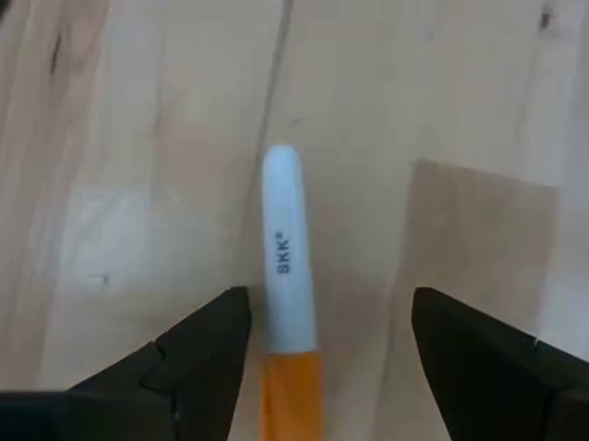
In the end effector frame, the vertical misalignment between the approach axis and the marker at pixel (290, 380) is 14 mm down.
The camera depth at the marker at pixel (290, 380) is 104 mm.
The marker at pixel (290, 380) is positioned to the gripper's left.
